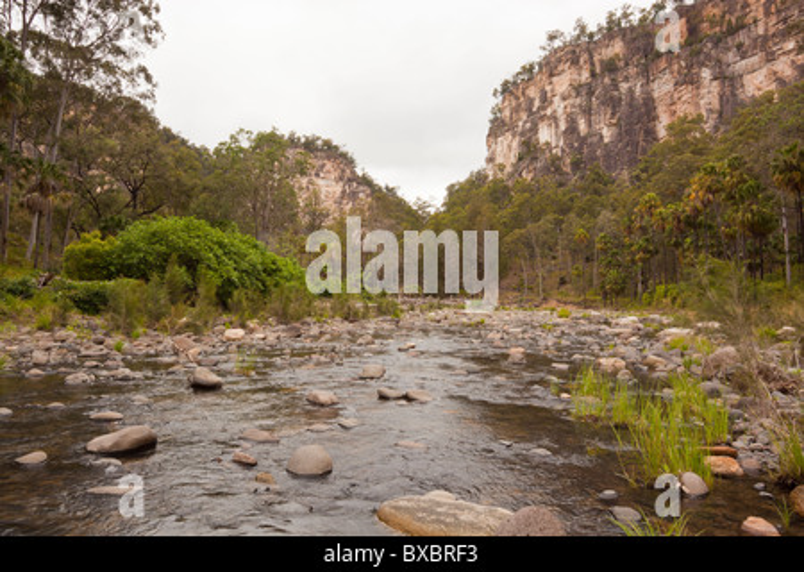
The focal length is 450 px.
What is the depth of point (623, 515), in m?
3.201
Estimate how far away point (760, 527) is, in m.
2.988
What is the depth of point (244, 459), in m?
4.117
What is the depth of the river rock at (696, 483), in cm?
358.8
